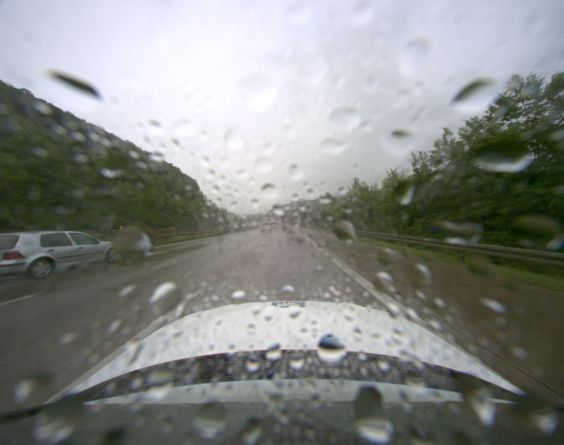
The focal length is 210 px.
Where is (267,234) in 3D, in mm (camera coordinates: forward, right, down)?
(39982, -3428, 2466)

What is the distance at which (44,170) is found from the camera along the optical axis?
3222 cm

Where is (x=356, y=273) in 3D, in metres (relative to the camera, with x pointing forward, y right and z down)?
(6.18, 2.07, 1.50)

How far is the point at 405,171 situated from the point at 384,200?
395 cm

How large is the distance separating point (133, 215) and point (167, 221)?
1248cm

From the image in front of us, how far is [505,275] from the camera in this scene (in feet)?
18.3

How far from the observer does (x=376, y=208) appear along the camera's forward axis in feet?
82.0

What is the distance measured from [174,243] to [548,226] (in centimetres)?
2385

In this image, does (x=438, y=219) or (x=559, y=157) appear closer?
(x=559, y=157)

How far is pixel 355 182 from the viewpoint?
1567 inches

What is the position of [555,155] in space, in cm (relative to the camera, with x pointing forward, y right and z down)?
(883, 1128, -273)

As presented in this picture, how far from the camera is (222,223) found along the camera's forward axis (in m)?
39.6

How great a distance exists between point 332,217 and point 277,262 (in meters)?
44.0

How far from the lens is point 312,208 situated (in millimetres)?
76952

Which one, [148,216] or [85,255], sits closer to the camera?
[85,255]

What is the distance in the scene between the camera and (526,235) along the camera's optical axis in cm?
896

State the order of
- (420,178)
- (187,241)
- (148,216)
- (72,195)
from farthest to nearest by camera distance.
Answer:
(148,216)
(72,195)
(187,241)
(420,178)

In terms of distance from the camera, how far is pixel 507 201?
11792mm

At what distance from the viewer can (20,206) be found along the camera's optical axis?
29.0 m

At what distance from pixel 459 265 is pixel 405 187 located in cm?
1481

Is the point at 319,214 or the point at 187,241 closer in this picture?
the point at 187,241

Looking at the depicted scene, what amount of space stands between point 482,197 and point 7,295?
19181 mm

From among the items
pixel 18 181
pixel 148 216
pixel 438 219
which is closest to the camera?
pixel 438 219
